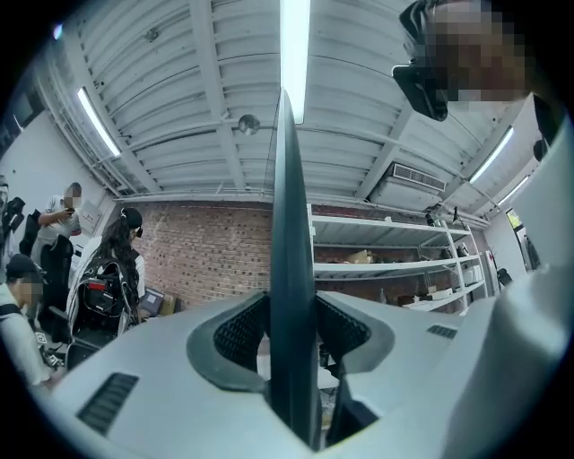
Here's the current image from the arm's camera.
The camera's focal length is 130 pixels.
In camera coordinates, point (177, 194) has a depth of 1.95 m.
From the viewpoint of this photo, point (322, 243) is 1.68 m away.
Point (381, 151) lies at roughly 1.47 m from the camera.
